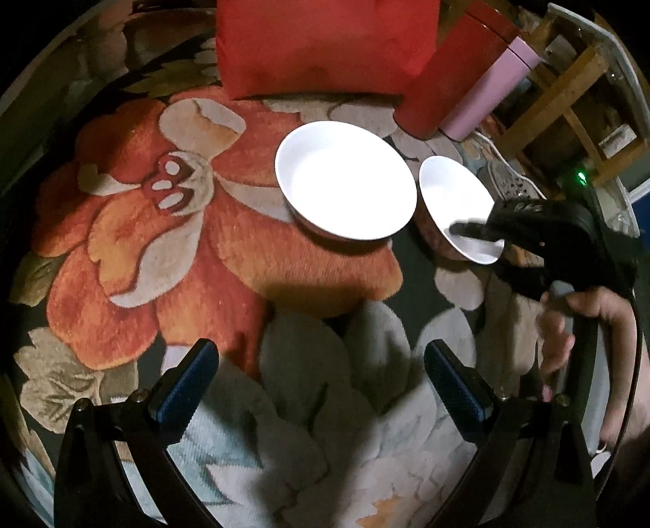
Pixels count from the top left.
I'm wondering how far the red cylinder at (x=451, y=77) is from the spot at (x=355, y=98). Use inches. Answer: Best guess: 5.5 in.
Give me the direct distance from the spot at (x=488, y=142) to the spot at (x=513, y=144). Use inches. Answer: They're about 2.5 in apart.
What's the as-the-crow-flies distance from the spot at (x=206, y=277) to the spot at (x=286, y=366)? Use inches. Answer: The distance is about 3.3 in.
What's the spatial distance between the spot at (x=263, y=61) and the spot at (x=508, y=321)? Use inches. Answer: Approximately 15.8 in.
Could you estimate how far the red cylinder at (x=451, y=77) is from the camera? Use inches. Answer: The depth is 7.7 in.
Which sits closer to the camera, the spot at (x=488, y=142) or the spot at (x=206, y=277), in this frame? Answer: That would be the spot at (x=206, y=277).
